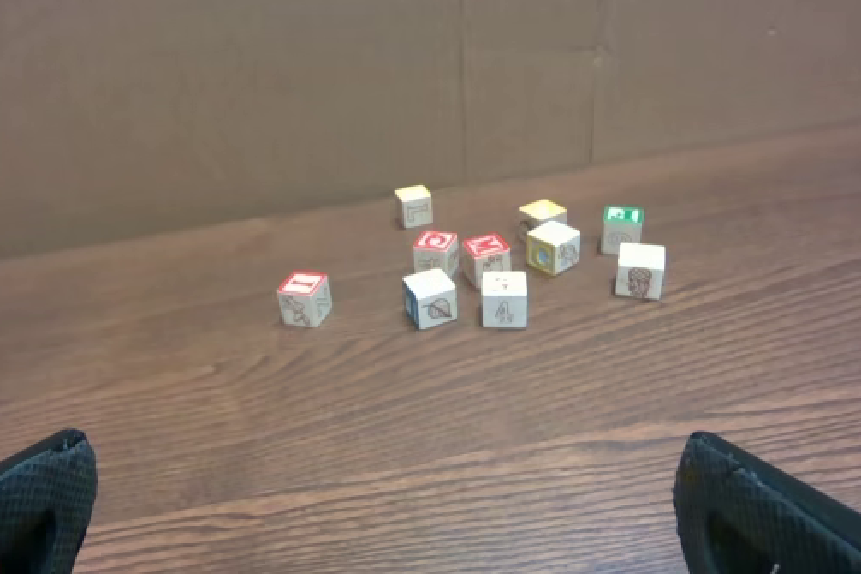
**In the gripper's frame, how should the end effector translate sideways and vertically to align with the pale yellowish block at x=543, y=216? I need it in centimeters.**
14.0cm right / 9.7cm down

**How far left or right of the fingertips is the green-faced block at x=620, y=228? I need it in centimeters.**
19.6cm right

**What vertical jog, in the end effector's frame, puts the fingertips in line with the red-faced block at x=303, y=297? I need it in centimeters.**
12.9cm down

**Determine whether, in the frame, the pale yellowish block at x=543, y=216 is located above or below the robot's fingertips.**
above

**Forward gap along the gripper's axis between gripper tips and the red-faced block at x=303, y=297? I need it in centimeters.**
approximately 28.8cm

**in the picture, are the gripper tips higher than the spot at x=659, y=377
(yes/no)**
no

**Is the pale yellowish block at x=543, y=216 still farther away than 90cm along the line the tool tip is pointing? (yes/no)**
no

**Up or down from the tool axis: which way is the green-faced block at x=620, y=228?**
down

